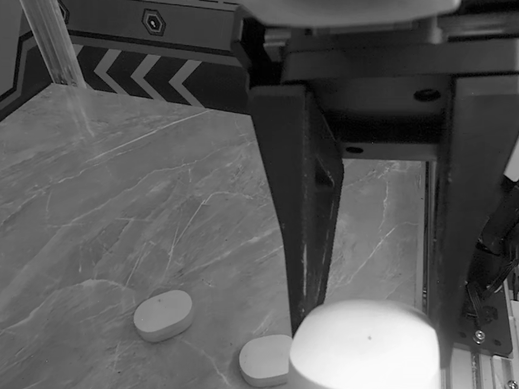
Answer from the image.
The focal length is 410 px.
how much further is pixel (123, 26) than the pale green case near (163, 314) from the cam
about 37.0 cm
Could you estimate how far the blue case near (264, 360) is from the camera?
about 38.0 cm
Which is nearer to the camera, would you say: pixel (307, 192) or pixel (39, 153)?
pixel (307, 192)
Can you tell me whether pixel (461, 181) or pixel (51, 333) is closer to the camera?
pixel (461, 181)
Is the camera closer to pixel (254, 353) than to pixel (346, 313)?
no
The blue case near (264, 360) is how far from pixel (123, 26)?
about 64.7 cm
